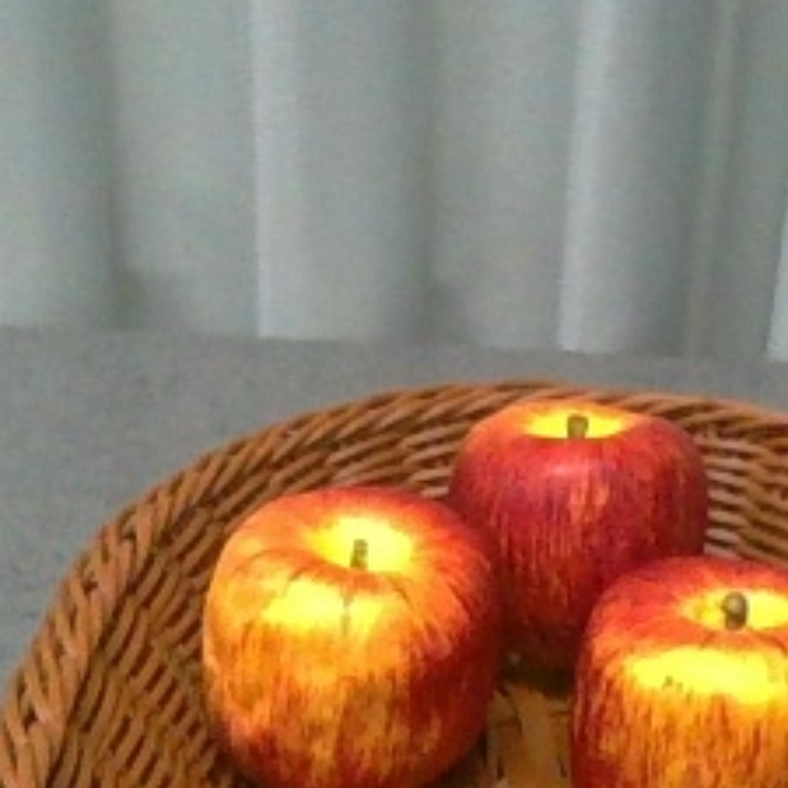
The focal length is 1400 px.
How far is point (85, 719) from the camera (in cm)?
28.2
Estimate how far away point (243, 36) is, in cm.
60.0
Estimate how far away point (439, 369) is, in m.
0.632
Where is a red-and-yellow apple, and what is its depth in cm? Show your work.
Position in the image: (351, 614)
Endpoints: (204, 647), (499, 647)
Apparent span = 499 − 204 = 295 px
Real span ≈ 6.4 cm
Depth = focal length × real span / apparent span = 1400 × 6.4 / 295 = 30.4 cm
